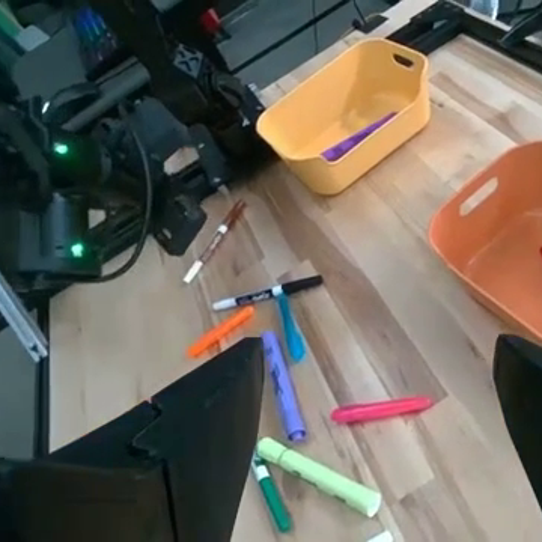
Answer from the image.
Suppose a camera move to centre the red marker at x=357, y=413 is too large. Which side of centre will the red marker at x=357, y=413 end up on, right or left?
Answer: left
To spot the orange bin at x=368, y=88 near the beginning of an edge-to-edge sweep of the photo, should the sweep begin at the right or left edge?
Answer: right
